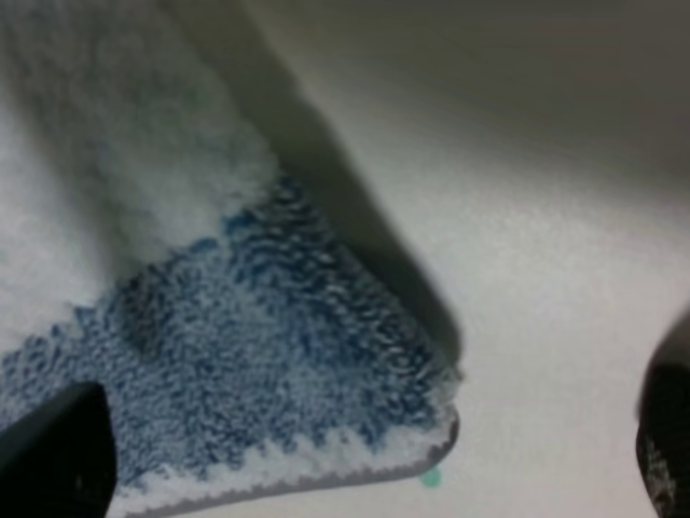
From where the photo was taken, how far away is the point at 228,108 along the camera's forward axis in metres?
0.104

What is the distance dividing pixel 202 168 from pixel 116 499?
0.316ft

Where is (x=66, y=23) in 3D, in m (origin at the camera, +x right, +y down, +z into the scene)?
(-0.042, -0.036, 0.098)

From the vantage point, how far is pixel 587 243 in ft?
0.349

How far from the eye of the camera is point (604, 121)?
0.094 meters

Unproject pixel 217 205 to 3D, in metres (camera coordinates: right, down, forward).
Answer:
(-0.022, -0.010, 0.109)

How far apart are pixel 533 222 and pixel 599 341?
0.028m

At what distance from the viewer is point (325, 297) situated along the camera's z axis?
0.108 metres

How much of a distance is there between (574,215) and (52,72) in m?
0.085

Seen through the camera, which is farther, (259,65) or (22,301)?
(22,301)

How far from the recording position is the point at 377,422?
0.112m

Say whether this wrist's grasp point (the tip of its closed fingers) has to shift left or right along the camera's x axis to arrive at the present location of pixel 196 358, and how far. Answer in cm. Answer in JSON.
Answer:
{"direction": "left", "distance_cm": 3.3}

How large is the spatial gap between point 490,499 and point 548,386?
0.038 m

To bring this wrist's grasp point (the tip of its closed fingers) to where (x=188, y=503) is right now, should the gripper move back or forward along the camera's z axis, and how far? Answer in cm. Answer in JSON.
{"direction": "forward", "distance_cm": 3.1}

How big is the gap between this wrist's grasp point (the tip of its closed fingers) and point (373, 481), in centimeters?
1.2

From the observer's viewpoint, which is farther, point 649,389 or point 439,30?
point 649,389

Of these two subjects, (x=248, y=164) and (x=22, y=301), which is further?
(x=22, y=301)

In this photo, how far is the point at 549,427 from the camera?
5.19 inches

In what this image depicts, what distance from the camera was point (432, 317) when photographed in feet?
0.398

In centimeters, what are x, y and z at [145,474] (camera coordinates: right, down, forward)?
(-4.7, 4.8, 15.1)

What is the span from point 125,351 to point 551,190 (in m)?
0.086

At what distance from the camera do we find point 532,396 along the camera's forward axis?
5.04 inches

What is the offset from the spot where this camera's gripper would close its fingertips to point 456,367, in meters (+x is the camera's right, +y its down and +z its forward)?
(0.017, -0.010, 0.004)

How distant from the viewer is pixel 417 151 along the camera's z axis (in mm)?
102

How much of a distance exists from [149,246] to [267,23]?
0.149 feet
